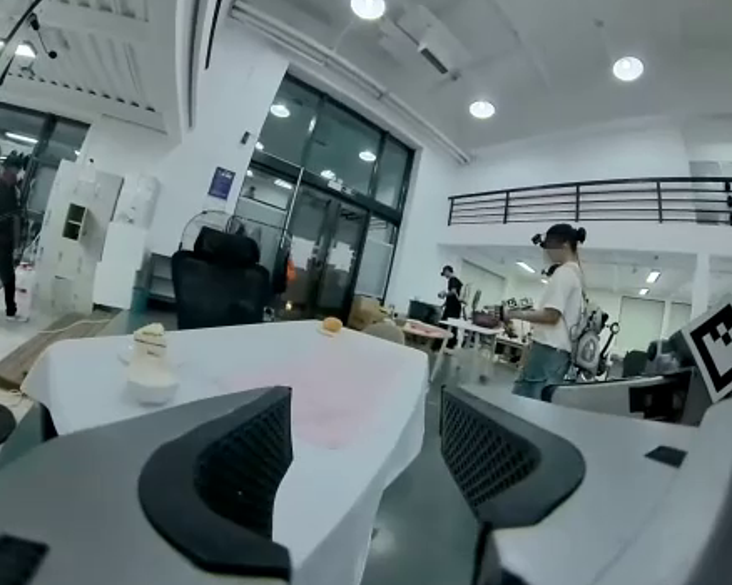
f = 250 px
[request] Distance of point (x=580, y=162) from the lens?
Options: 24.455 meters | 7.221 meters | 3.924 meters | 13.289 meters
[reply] 3.924 meters
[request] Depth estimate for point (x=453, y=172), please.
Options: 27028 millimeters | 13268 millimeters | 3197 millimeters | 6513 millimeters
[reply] 6513 millimeters
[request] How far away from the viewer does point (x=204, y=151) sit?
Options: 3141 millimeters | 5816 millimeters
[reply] 3141 millimeters
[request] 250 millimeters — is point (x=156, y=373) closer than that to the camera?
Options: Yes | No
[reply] No
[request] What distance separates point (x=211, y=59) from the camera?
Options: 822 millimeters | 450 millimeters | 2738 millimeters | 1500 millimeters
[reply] 2738 millimeters
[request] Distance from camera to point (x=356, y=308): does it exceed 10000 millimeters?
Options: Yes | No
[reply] No
